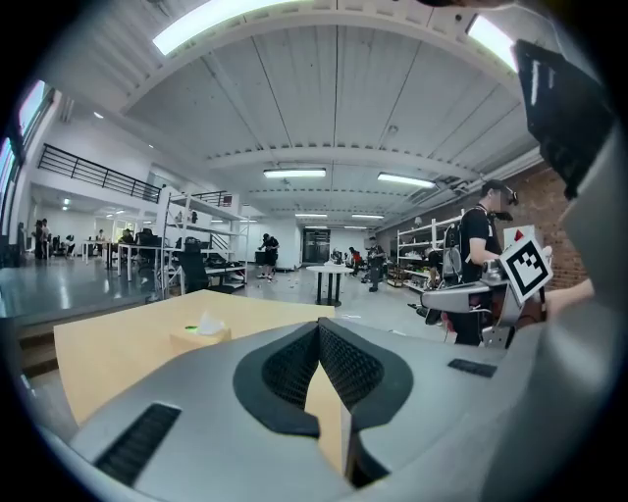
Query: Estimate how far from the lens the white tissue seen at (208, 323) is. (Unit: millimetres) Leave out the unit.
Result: 338
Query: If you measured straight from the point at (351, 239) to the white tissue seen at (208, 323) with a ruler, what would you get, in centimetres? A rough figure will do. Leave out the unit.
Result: 540
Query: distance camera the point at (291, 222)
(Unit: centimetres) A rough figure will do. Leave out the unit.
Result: 533
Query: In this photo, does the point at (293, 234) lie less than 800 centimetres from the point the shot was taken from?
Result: yes
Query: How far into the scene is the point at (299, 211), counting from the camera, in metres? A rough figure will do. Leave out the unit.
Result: 5.26
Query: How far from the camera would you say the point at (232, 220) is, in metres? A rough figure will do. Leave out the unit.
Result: 3.49
